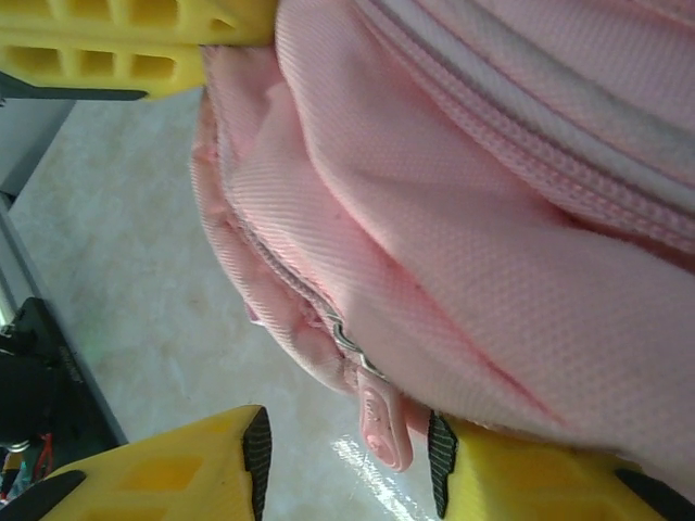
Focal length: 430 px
If I'm looking through this camera, how far away is point (443, 429)? Round it.
0.08m.
From this vantage point, how far off is point (575, 200)? Round it.
0.08m.
Report the depth value at point (446, 385). Round it.
0.08m.
Quick one: depth of point (21, 401)? Round it.
0.29m.
which one closer to camera, point (339, 465) or point (514, 442)?
Point (514, 442).
Estimate how far from the lens point (36, 77) is. Round it.
0.10m.
Could you work out the distance between point (36, 77) and point (575, 200)? Round it.
0.12m.
Using depth, how far is point (514, 442) from point (339, 465)? Round it.
0.14m.
